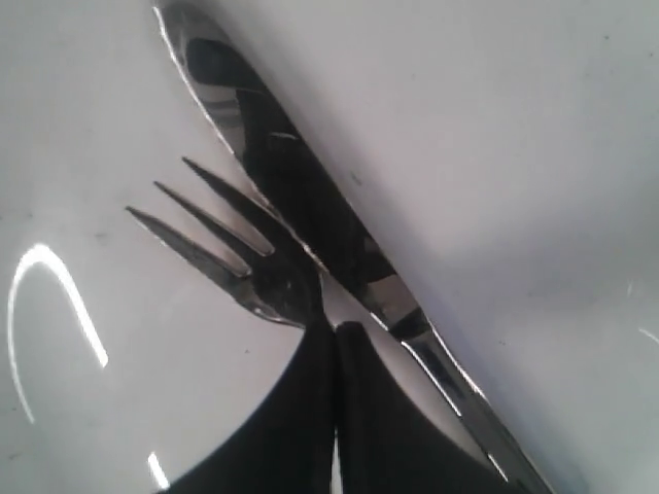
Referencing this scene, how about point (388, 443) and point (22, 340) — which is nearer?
point (388, 443)

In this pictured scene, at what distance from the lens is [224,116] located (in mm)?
112

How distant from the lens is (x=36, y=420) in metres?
0.128

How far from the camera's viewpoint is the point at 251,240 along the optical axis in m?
0.121

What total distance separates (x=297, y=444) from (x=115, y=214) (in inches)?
2.85

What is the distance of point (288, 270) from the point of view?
0.403 ft

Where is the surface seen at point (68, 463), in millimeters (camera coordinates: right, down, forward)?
(-67, 62, 132)

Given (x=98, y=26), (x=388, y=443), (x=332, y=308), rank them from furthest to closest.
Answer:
(x=332, y=308)
(x=98, y=26)
(x=388, y=443)

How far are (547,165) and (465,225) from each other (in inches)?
0.97

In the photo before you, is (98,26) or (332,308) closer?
(98,26)

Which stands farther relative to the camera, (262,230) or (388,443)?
(262,230)

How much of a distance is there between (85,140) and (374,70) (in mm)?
66

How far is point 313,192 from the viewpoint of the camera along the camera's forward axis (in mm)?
117

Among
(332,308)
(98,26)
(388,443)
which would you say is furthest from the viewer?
(332,308)

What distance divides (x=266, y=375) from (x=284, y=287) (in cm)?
2.6

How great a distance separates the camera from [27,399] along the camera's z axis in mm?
127

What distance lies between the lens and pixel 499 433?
0.467 ft

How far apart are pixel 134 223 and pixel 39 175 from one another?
0.022 meters

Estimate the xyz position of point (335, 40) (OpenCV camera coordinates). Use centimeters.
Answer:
(0.2, -4.1, 11.3)

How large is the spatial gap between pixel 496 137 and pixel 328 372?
2.75 inches

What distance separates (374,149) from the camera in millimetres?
120

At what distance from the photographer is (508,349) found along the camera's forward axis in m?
0.138

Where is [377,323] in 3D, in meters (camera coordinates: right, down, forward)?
(0.013, 0.026, 0.131)
